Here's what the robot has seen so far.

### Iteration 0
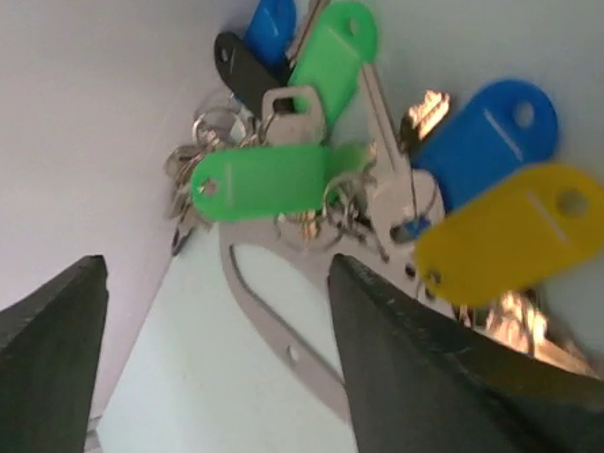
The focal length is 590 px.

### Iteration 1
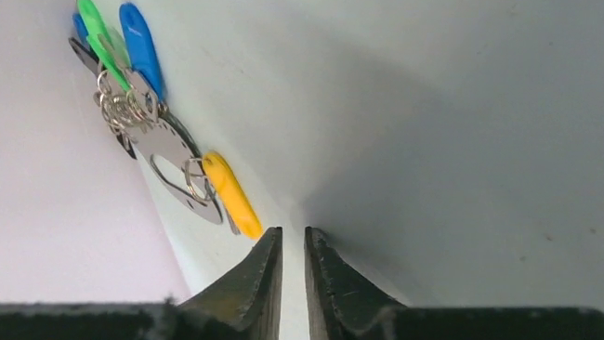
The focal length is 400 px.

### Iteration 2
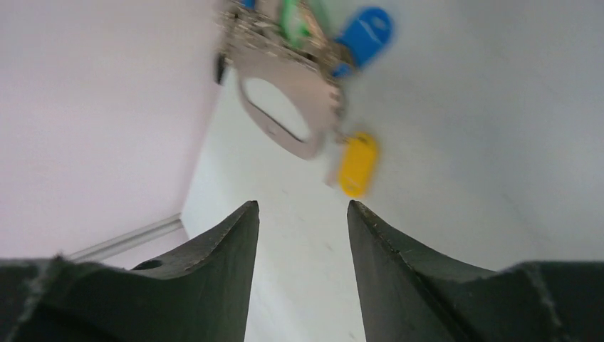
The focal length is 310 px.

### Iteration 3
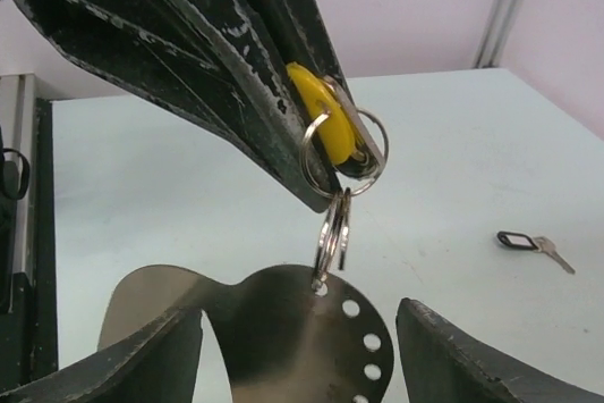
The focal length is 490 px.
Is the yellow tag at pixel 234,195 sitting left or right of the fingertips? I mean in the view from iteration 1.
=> left
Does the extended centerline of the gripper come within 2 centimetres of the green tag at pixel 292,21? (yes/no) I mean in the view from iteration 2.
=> No.
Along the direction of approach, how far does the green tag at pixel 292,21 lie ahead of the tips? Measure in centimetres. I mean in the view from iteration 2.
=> 12.3
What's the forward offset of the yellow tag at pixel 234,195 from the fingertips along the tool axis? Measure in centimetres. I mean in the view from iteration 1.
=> 3.4
